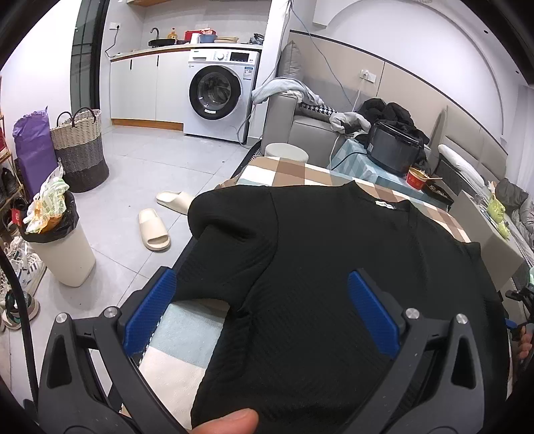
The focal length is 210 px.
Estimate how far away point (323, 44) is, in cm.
143.4
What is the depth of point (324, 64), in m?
1.558
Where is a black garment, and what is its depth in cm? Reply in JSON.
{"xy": [295, 355], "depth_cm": 16.6}
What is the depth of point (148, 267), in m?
0.714
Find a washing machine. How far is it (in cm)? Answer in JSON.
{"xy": [221, 75], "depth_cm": 135.2}
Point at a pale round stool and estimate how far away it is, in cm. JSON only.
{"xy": [288, 151], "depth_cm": 133.8}
